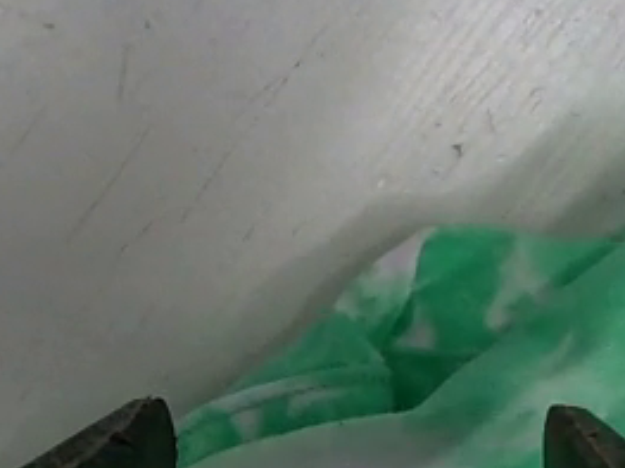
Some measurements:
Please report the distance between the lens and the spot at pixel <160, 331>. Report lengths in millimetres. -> roughly 211 millimetres
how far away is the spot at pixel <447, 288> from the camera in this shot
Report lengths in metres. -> roughly 0.202 metres
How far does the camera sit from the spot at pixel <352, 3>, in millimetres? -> roughly 196 millimetres
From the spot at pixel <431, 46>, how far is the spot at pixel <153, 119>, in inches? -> roughly 2.4 inches
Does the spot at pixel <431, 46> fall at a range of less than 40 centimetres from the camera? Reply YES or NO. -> YES
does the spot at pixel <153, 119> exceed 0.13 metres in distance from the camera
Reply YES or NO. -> YES
